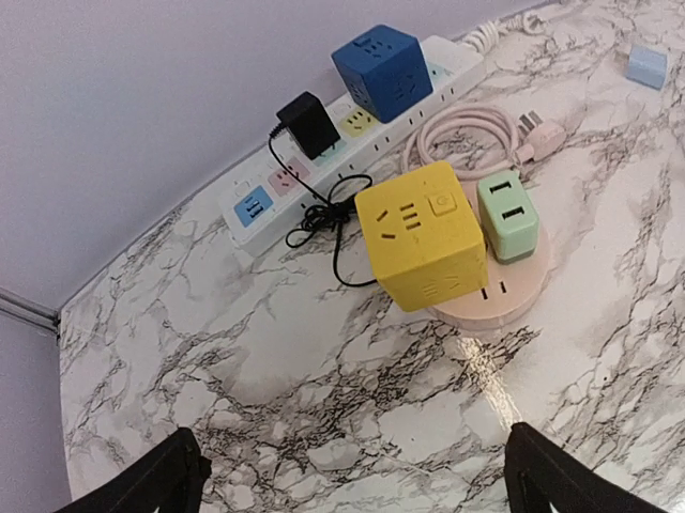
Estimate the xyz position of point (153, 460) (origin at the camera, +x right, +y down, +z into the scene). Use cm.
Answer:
(-4.8, 4.9, 7.1)

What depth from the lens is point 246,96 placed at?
1.217ft

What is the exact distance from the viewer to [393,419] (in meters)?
0.23

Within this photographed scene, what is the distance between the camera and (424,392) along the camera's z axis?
231 millimetres

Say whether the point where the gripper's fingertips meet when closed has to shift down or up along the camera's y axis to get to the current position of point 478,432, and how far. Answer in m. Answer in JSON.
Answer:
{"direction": "down", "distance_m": 0.056}

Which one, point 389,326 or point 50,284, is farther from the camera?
point 50,284

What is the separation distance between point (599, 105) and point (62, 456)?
0.81 meters

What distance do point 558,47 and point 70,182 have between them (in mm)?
599

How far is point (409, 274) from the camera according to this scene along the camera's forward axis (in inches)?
7.15

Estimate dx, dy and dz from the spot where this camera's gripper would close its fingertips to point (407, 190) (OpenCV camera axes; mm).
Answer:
(31, -94, 102)

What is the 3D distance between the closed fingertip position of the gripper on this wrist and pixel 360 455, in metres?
0.16

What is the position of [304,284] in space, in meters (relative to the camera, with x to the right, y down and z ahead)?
(-0.038, 0.017, 0.302)

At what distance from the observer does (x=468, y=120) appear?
0.31 metres

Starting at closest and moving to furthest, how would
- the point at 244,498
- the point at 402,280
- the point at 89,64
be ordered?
the point at 402,280
the point at 244,498
the point at 89,64

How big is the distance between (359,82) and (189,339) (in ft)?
0.92

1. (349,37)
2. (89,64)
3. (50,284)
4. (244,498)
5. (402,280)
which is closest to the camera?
(402,280)

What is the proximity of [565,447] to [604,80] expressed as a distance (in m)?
0.34

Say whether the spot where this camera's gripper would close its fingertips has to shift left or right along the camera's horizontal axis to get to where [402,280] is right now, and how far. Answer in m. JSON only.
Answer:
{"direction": "right", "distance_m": 0.027}

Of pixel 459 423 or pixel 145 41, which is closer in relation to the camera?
pixel 459 423

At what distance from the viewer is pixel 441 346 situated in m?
0.24

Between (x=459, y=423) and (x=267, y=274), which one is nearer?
(x=459, y=423)

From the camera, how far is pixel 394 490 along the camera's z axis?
20.9 cm

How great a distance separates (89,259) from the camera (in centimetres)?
44.3

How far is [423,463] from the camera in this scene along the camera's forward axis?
21.1cm

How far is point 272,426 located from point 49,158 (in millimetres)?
387

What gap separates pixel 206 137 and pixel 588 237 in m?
0.41

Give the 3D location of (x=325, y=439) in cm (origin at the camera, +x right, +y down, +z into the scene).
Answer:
(-1.7, 12.7, 24.0)
